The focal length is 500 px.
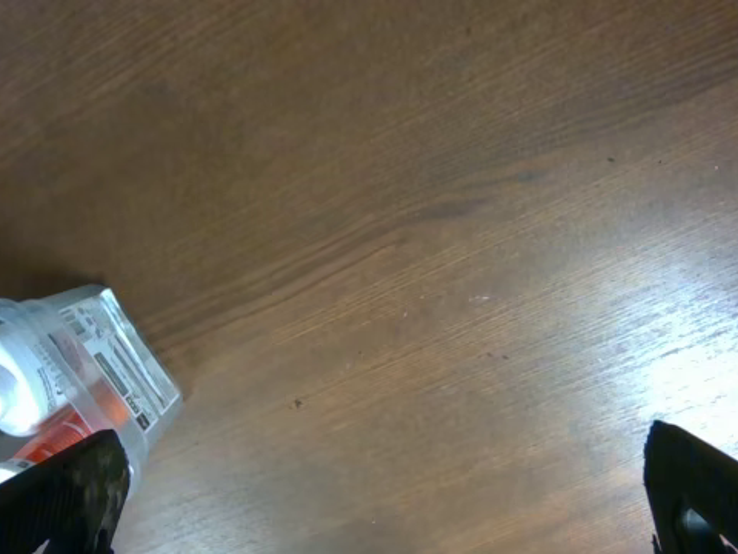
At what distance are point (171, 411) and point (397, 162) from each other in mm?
234

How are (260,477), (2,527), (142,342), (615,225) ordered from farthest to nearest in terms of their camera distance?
1. (260,477)
2. (142,342)
3. (615,225)
4. (2,527)

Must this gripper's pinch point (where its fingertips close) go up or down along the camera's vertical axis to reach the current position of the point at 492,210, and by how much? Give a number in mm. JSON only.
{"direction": "up", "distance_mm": 79}

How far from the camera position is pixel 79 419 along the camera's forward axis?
0.286 metres

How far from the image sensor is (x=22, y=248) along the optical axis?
1.155 ft

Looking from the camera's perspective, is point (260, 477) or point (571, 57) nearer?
point (571, 57)

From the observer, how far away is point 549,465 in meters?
0.368

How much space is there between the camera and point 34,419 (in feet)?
0.856

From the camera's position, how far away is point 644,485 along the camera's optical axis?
0.281ft

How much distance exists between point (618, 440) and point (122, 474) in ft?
1.195

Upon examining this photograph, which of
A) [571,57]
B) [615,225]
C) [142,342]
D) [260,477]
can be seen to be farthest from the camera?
[260,477]

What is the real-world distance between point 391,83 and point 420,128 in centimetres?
3.3

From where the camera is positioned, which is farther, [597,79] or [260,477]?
[260,477]

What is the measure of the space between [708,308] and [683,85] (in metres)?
0.147

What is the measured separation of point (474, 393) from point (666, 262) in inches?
6.15

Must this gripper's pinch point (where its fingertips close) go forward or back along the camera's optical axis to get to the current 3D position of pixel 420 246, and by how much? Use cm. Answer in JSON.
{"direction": "forward", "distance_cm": 24.2}

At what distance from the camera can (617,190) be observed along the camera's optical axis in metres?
0.322

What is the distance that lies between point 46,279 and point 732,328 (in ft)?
1.581

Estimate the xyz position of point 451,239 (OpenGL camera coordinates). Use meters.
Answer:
(0.055, 0.025, -0.335)

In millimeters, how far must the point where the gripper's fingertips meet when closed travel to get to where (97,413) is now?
248

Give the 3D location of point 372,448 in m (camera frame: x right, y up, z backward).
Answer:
(0.003, -0.128, -0.373)

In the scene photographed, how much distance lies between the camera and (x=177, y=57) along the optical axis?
0.319 meters

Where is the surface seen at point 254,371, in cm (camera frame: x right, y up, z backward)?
(-8.4, -6.9, -36.4)

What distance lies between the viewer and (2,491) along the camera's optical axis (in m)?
0.070

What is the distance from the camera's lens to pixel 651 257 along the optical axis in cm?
33.1

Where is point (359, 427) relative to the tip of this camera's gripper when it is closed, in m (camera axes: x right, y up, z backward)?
(-0.007, -0.076, -0.274)

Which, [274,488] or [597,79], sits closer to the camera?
[597,79]
